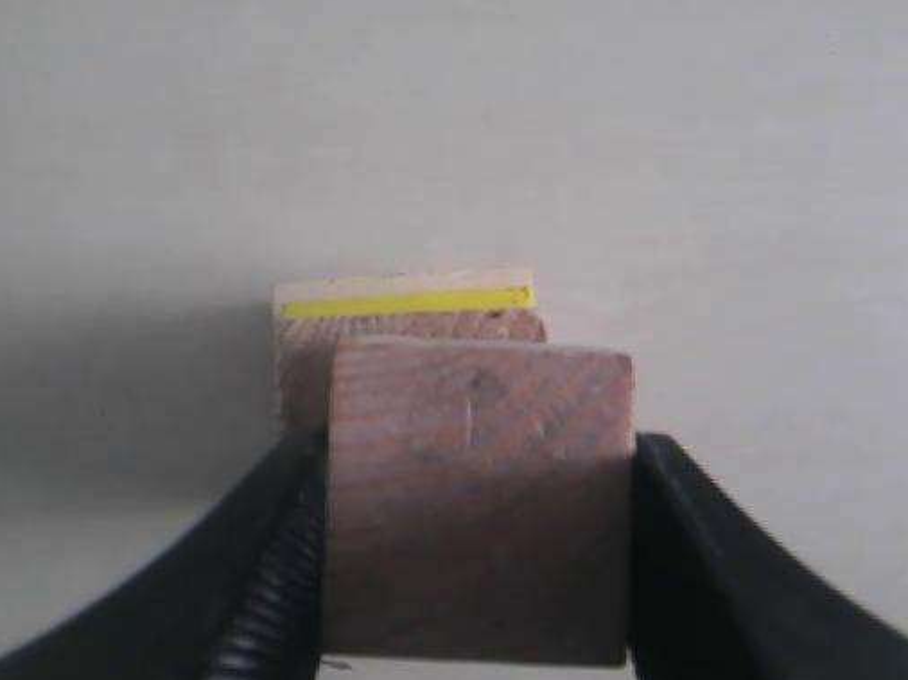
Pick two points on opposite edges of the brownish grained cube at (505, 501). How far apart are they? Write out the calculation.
Physical size ~ 3.7 cm
Opposite edges: (327, 495), (628, 506)
Size in pixels = sqrt((628 - 327)**2 + (506 - 495)**2) = 301 px
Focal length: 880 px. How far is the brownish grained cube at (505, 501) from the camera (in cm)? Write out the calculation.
Depth = focal length * physical size / size in pixels = 880 * 3.7 / 301 = 10.8 cm
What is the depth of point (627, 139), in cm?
35.2
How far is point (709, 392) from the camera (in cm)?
34.5
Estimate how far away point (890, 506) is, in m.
0.345
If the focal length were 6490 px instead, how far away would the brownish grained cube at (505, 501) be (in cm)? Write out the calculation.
Depth = focal length * physical size / size in pixels = 6490 * 3.7 / 301 = 79.8 cm
